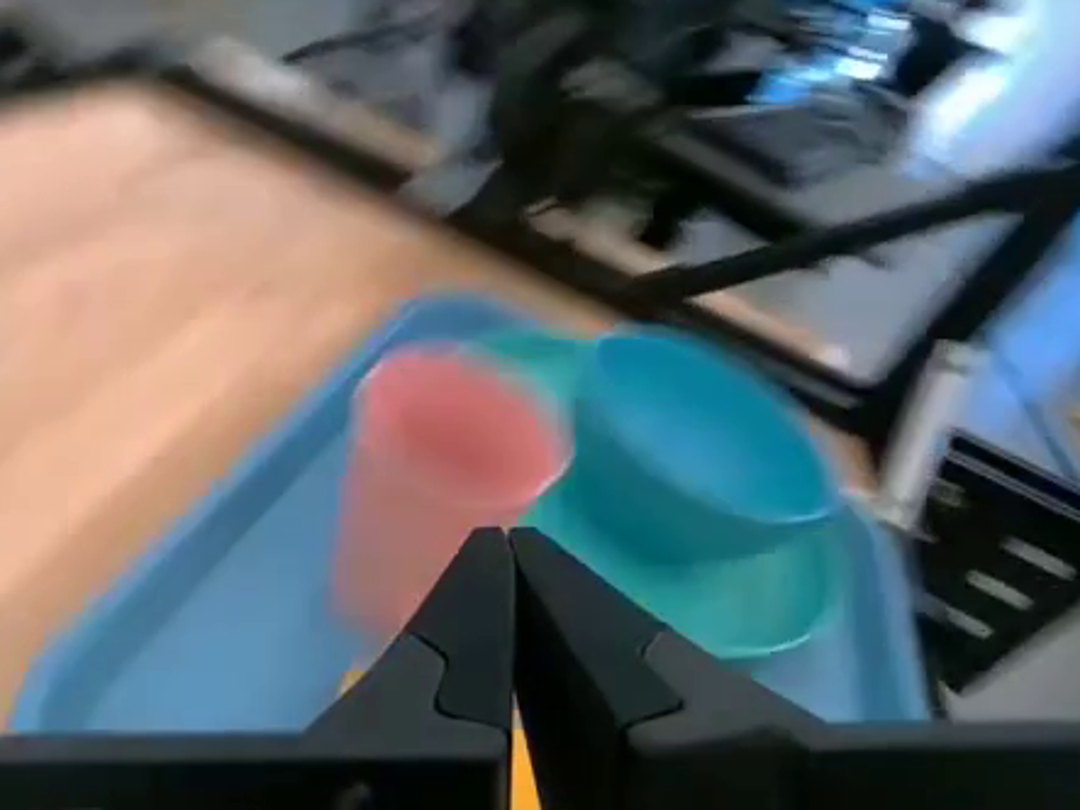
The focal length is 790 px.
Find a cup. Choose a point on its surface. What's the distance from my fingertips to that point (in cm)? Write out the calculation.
Where the fingertips would meet: pixel (499, 554), depth ≈ 11.0 cm
Cup: pixel (459, 452), depth ≈ 33.1 cm
Ahead = object depth - fingertip depth = 33.1 - 11.0 = 22.1 cm
Right of the fingertips ≈ 0.4 cm
Down from the fingertips ≈ -0.4 cm
Total distance = sqrt(ahead^2 + right^2 + down^2) = sqrt(22.1^2 + 0.4^2 + (-0.4)^2) = 22.1 cm
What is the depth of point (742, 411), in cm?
45.6
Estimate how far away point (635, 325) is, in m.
0.66
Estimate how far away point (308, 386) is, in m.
0.45
